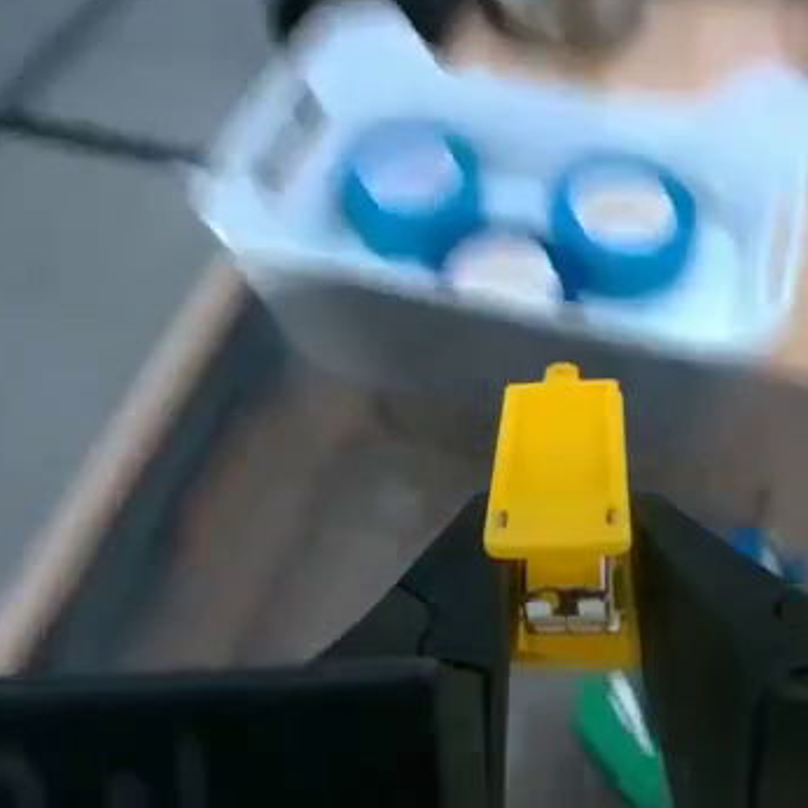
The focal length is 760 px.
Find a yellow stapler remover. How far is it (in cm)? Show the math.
Location: (559, 531)
Edges: (488, 520), (630, 512)
Span in pixels = sqrt((630 - 488)**2 + (520 - 512)**2) = 142 px
Physical span ~ 1.6 cm
Distance = focal length * physical span / span in pixels = 760 * 1.6 / 142 = 8.6 cm
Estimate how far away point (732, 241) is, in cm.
33.1
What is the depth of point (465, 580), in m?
0.076
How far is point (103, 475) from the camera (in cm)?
27.9
